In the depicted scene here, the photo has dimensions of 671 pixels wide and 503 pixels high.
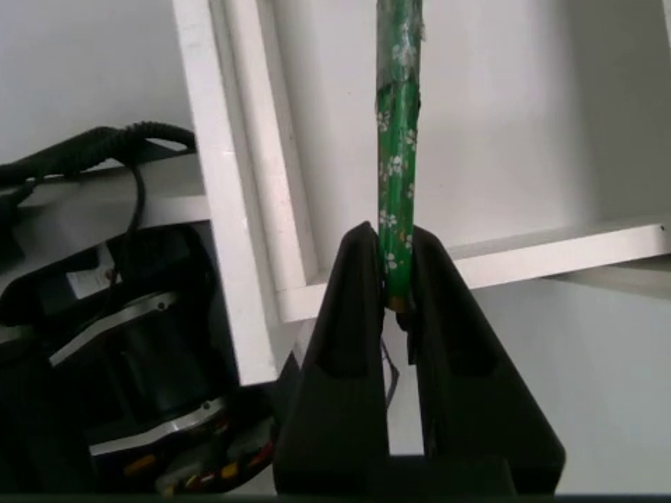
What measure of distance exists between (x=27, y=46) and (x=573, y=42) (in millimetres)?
856

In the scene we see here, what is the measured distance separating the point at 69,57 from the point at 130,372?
0.56 m

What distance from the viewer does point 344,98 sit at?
39.0 cm

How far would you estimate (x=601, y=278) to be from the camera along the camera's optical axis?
0.30 metres

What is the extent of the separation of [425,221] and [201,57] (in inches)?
9.04

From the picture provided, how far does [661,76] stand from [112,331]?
62.3cm

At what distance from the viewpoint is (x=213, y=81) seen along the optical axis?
0.21m

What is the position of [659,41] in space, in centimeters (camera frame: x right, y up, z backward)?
(27.3, 17.8, -36.7)

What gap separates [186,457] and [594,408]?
1.690ft

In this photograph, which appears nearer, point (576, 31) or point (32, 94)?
point (576, 31)

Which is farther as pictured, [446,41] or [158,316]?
[158,316]

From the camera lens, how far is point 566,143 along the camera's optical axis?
0.38 m

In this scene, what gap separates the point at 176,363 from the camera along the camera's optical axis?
568 mm

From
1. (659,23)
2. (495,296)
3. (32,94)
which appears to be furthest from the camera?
(32,94)

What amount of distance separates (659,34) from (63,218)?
62.5 centimetres

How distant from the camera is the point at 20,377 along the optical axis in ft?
0.89

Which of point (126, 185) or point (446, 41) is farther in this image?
point (126, 185)

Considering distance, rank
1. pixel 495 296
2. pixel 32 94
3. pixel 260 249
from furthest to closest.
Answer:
1. pixel 32 94
2. pixel 495 296
3. pixel 260 249

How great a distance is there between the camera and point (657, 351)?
24.6cm

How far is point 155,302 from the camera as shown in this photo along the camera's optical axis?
0.57m

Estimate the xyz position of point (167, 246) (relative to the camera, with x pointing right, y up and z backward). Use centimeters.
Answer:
(-20.3, 0.6, -55.8)

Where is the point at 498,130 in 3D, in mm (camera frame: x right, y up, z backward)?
(138, 103, -380)

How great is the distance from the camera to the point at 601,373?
310 millimetres
